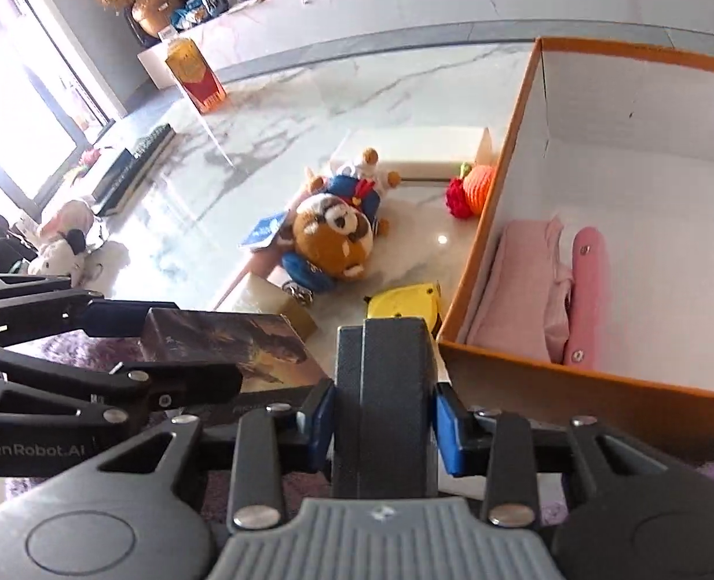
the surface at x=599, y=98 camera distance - 308 mm
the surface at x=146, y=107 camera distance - 2303 mm
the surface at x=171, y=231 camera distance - 513 mm
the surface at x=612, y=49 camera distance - 265 mm
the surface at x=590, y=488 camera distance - 58 mm
